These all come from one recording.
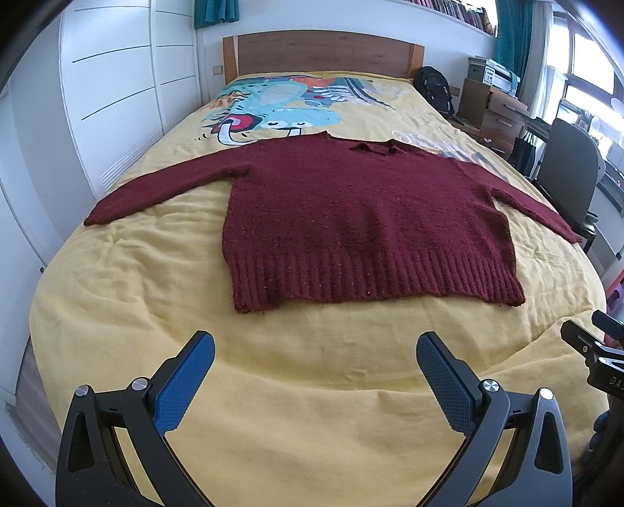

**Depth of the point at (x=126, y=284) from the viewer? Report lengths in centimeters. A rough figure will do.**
26 centimetres

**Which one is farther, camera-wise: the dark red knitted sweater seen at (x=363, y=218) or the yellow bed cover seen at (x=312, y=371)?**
The dark red knitted sweater

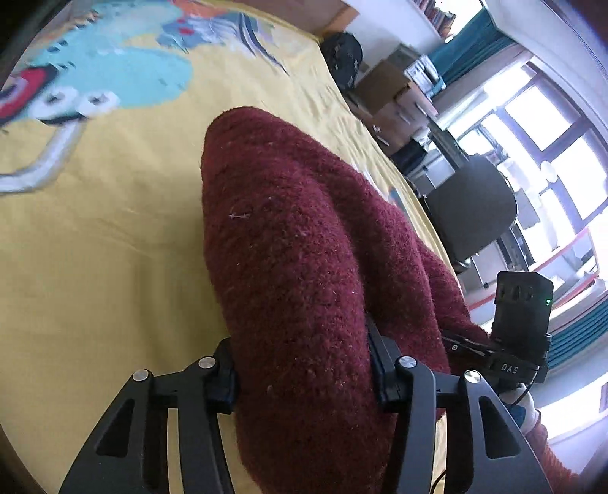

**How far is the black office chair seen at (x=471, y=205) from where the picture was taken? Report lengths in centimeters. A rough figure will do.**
92 centimetres

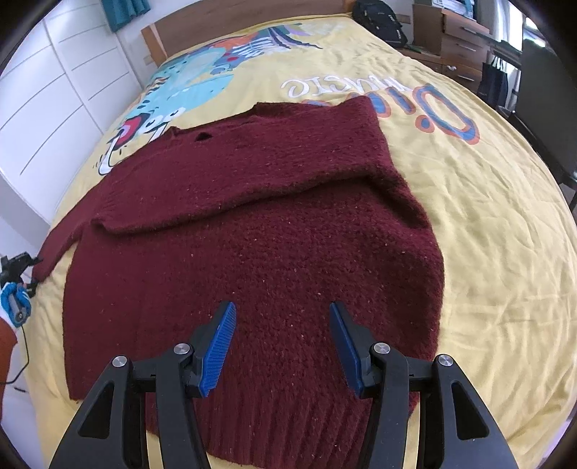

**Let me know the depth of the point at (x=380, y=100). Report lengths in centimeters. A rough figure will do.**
30 centimetres

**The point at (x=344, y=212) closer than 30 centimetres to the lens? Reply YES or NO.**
YES

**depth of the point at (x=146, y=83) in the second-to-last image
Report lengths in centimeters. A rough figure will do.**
24 centimetres

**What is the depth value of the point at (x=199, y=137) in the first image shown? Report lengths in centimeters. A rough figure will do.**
61 centimetres

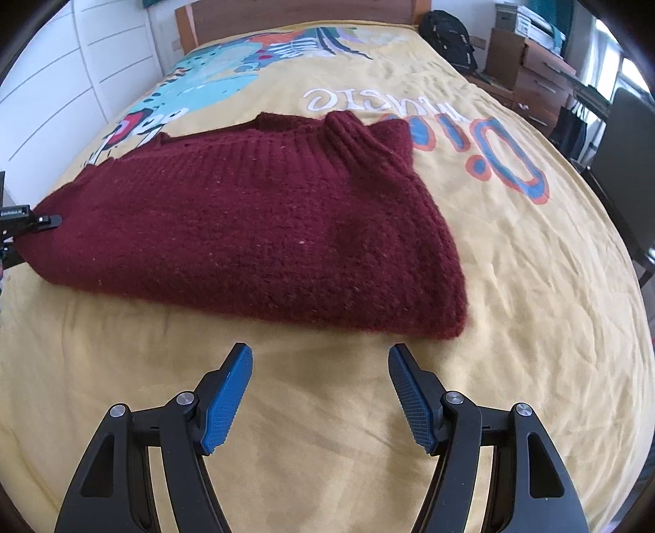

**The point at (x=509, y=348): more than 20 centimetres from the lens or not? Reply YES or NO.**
NO

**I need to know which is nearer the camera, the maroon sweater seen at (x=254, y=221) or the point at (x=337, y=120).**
The maroon sweater seen at (x=254, y=221)

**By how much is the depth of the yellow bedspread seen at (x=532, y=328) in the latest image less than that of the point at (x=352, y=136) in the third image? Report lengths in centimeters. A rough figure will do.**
8 centimetres

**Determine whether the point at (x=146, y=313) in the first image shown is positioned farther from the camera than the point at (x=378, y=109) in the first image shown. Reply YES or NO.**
NO

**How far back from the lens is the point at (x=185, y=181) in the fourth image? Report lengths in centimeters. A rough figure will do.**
19 centimetres

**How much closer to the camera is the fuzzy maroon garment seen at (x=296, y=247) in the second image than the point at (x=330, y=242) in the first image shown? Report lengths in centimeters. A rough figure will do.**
20 centimetres

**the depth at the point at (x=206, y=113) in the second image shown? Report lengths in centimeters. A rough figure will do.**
29 centimetres

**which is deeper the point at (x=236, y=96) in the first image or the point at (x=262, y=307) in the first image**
The point at (x=236, y=96) in the first image

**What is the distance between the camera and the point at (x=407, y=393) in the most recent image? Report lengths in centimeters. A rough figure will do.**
8 centimetres

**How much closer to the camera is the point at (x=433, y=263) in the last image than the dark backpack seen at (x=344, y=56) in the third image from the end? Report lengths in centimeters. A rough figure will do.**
95 centimetres

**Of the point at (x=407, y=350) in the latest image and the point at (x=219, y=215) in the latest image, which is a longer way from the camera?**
The point at (x=219, y=215) in the latest image

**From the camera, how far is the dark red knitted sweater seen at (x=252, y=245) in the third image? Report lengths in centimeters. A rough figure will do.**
20 centimetres

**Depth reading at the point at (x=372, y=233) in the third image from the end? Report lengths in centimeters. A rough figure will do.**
14 centimetres

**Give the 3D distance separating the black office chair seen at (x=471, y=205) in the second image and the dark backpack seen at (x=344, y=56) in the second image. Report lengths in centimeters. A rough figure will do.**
117 centimetres

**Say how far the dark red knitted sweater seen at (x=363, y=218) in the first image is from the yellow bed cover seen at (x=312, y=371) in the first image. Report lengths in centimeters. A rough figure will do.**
21 centimetres

